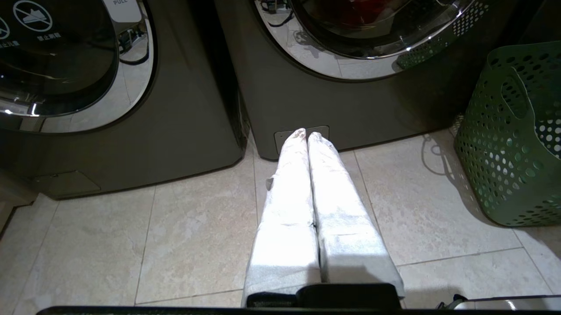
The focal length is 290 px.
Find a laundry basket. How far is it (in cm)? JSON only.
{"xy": [504, 144], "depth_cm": 62.5}
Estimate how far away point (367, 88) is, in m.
0.74
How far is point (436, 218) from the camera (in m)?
0.77
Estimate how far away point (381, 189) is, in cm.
84.4
